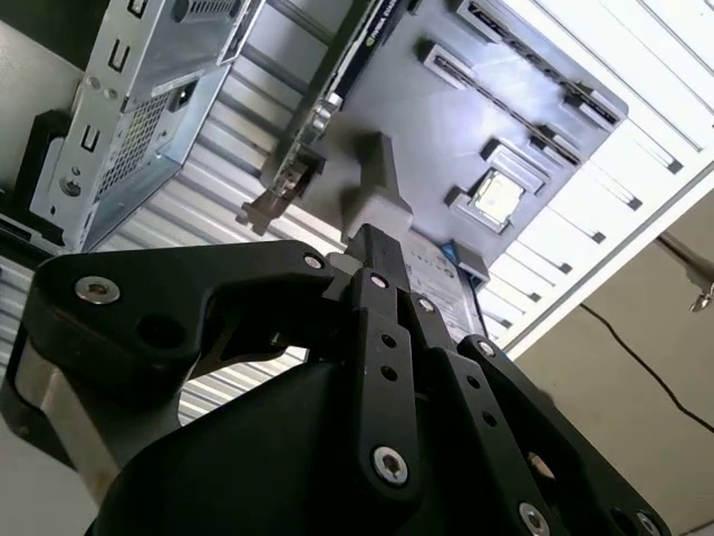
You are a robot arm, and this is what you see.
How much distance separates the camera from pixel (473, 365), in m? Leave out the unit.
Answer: 0.099
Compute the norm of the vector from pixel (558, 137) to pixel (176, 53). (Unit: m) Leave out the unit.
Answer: 0.258
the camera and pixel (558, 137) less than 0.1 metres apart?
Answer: No.
